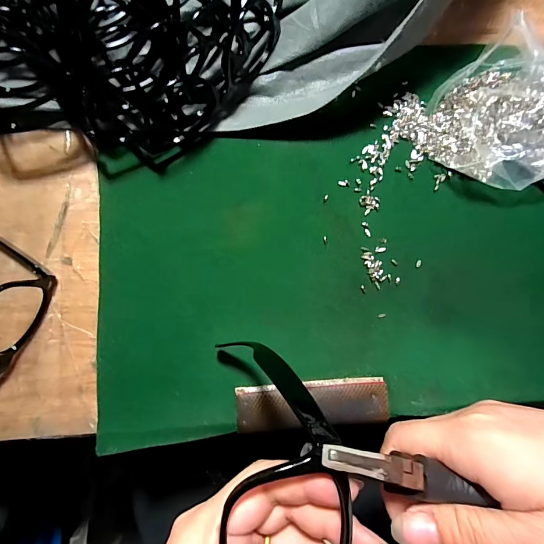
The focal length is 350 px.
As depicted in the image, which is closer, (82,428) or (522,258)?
(82,428)

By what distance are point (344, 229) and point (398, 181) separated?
6.3cm

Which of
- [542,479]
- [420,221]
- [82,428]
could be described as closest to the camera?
[542,479]

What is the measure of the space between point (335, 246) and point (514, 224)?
0.153 meters

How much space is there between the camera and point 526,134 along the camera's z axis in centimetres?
29.2

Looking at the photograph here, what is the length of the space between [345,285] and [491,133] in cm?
17.8

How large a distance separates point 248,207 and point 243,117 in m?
0.076

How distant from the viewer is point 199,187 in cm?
29.2

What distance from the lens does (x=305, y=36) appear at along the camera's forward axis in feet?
0.919

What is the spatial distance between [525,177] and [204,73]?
0.276 m

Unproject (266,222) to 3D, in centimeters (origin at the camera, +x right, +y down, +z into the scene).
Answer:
(-0.5, -4.0, 29.1)

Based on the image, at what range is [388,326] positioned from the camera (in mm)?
288

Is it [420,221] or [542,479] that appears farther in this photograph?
[420,221]

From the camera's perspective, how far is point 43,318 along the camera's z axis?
27.7 cm

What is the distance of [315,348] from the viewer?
0.936 feet

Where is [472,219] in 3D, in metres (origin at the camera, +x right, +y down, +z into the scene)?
(0.169, -0.045, 0.300)

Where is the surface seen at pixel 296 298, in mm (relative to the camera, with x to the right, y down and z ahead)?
(20, 22, 289)

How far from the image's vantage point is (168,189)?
0.291m

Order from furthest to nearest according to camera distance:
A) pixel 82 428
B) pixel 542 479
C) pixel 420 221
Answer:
pixel 420 221 → pixel 82 428 → pixel 542 479

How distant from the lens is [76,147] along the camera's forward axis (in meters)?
0.293

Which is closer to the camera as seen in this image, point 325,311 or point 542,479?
point 542,479

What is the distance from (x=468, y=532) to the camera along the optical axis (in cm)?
12.9

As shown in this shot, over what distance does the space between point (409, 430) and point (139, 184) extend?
25.9 cm
